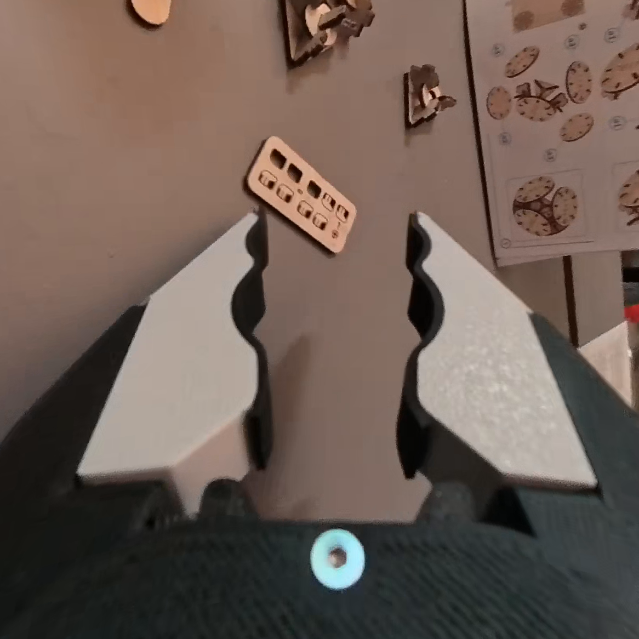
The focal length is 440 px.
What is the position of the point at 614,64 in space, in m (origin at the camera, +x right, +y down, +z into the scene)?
(0.163, -0.141, 0.218)

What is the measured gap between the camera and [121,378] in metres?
0.080

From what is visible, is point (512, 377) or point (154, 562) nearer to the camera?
point (154, 562)

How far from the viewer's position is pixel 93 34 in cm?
12.1

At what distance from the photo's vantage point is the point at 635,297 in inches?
72.03

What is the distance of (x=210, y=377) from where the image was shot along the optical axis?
3.15 inches

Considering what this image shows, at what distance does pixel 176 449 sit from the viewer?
7.0 cm

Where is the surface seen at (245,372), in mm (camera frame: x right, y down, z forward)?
(-13, 8, 80)

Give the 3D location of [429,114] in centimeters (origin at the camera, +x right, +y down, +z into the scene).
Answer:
(5.6, -10.4, 20.7)

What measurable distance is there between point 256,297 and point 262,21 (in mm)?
120

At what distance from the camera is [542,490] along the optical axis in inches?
2.51

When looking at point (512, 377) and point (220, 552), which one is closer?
point (220, 552)

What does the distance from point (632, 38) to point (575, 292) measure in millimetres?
226

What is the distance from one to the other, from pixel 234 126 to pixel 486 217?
0.188m

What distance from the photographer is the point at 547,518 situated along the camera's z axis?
0.200 ft

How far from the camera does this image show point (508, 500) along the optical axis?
0.067 metres

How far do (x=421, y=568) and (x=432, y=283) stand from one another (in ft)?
0.196

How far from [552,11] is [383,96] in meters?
0.122

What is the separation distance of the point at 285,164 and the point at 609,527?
5.79 inches

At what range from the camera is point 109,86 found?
12.6cm
